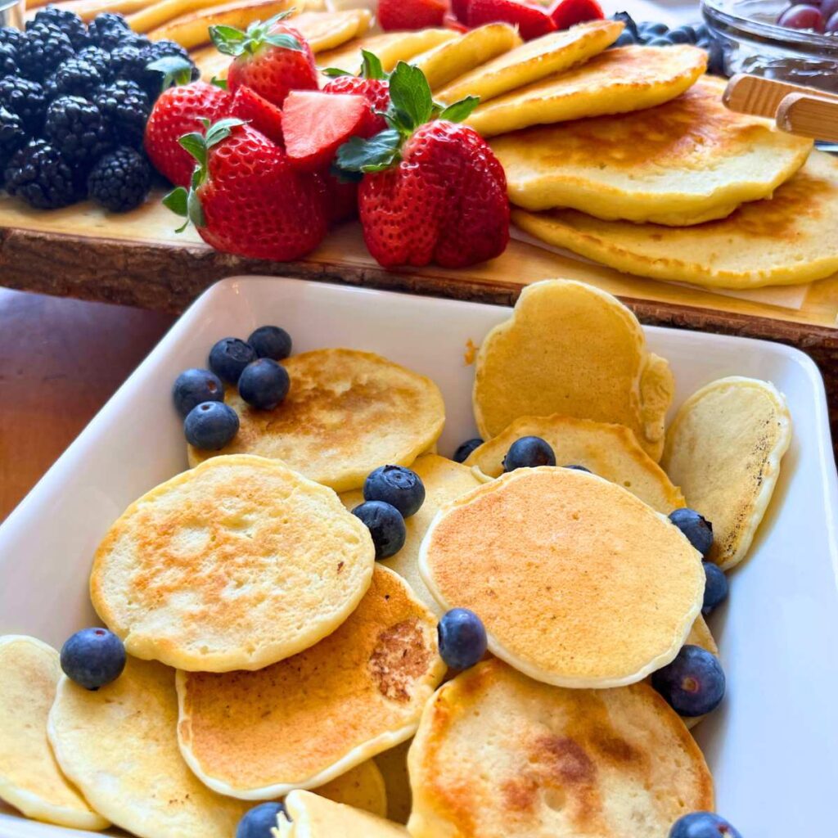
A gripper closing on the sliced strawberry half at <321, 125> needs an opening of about 2.7 cm.
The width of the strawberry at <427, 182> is 4.2 cm.
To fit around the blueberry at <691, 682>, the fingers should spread 1.6 cm.
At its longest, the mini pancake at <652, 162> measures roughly 9.3 cm.
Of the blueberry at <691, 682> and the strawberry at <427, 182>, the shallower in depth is the blueberry.
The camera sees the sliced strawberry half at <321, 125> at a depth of 37.3 cm.
